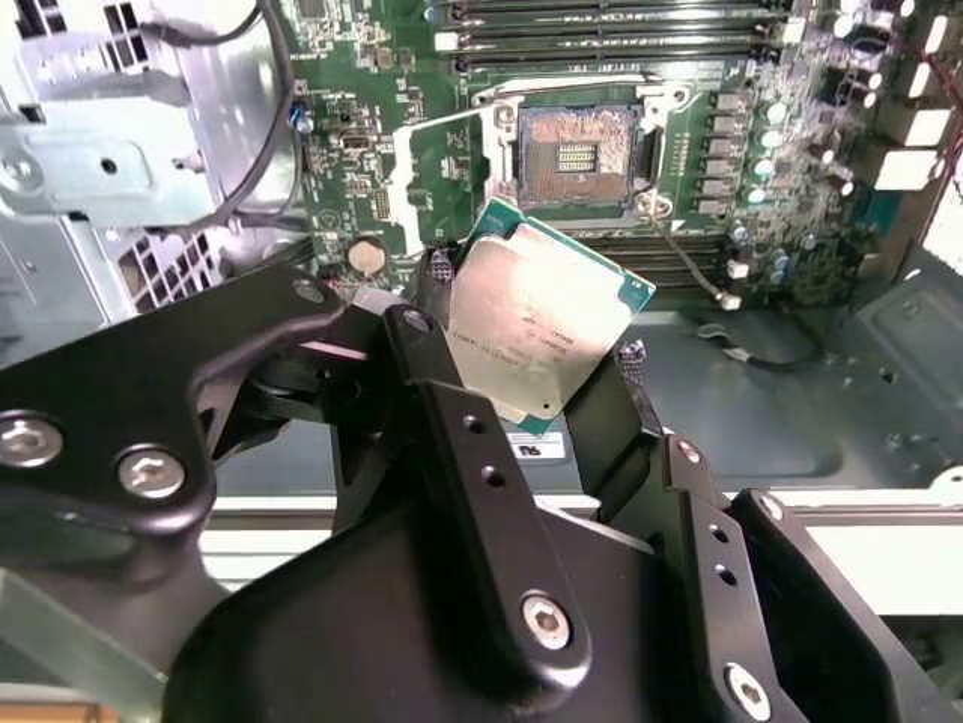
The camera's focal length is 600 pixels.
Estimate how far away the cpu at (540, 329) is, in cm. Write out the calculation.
Actual span ≈ 4.3 cm
Edge pixels: (451, 279), (598, 362)
Span in pixels = √((598 - 451)² + (362 - 279)²) = 169 px
Distance from the camera = focal length · actual span / span in pixels = 600 · 4.3 / 169 = 15.3 cm
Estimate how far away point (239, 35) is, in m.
0.276
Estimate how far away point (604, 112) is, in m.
0.284
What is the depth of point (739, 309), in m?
0.348
